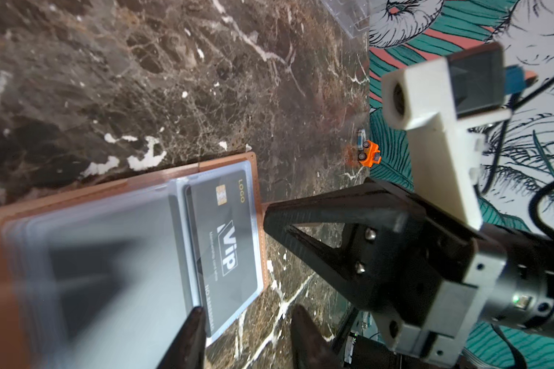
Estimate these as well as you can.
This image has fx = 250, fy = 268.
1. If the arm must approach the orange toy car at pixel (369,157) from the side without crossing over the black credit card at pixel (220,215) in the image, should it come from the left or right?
Right.
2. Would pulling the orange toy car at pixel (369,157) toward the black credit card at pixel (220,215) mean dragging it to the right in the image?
No.
